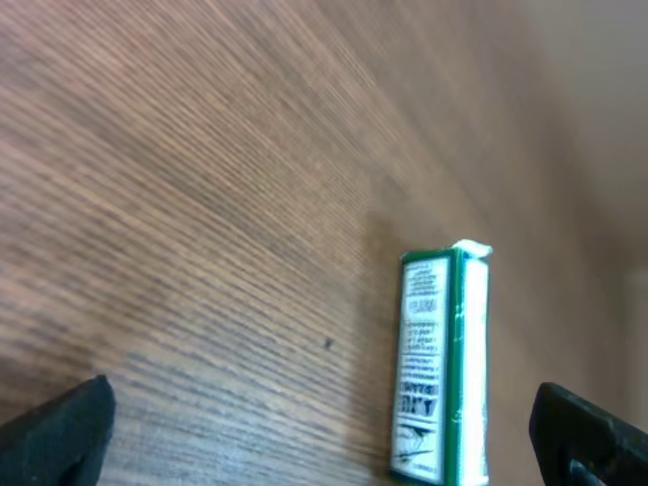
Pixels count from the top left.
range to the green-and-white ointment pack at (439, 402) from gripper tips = 0.09 meters
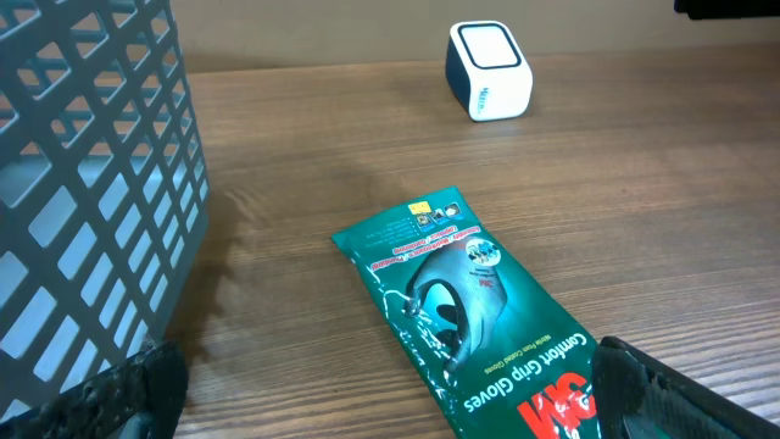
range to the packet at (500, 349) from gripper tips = 0.22 meters
